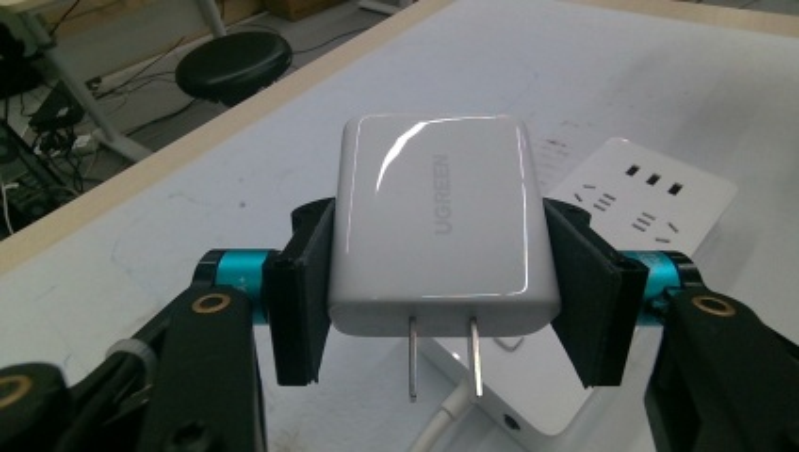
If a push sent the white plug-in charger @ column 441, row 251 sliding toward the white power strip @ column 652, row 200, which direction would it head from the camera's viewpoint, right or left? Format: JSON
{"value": "right"}
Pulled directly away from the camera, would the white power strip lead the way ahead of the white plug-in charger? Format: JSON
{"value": "yes"}
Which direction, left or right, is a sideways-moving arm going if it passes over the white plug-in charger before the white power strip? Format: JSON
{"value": "right"}
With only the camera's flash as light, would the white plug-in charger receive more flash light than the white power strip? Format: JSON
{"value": "yes"}
